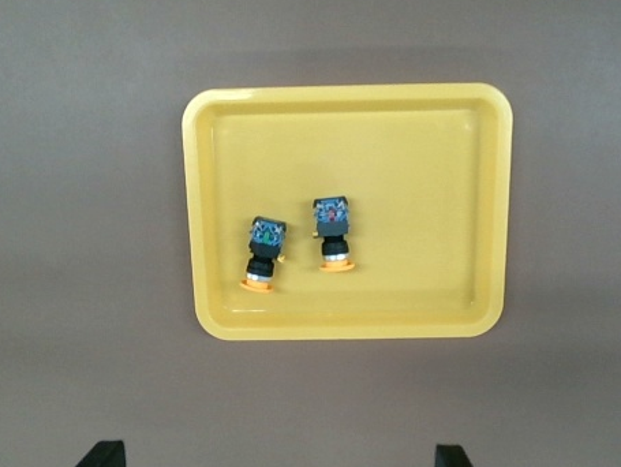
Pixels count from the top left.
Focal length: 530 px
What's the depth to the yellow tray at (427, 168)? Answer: roughly 22.3 inches
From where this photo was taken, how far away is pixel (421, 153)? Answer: roughly 22.2 inches
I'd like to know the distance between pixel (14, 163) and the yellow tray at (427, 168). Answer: roughly 17.7 inches
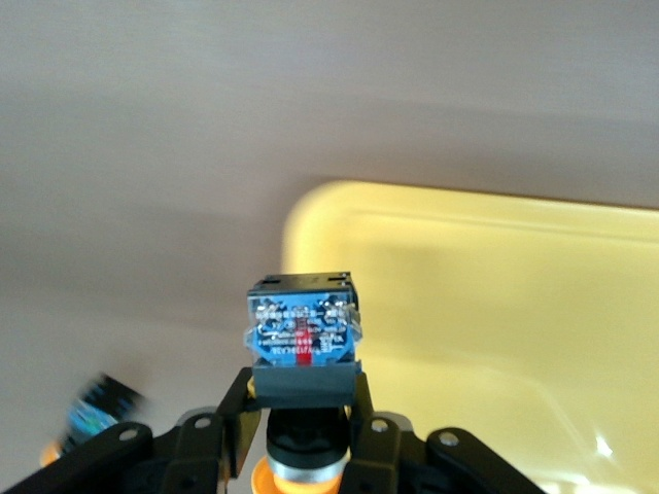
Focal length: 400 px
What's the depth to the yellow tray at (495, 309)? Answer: roughly 10.0 inches
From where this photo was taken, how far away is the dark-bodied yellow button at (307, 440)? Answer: roughly 5.2 inches
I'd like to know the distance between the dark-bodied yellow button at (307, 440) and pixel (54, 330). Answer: roughly 9.7 inches
